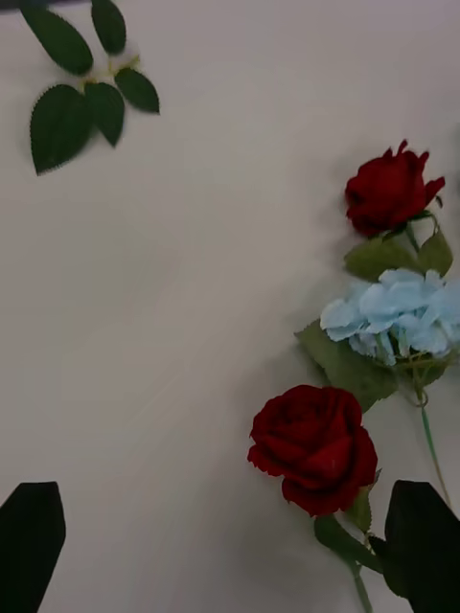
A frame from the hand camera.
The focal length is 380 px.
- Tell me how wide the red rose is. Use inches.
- 3.2 in
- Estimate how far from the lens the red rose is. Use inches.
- 9.6 in
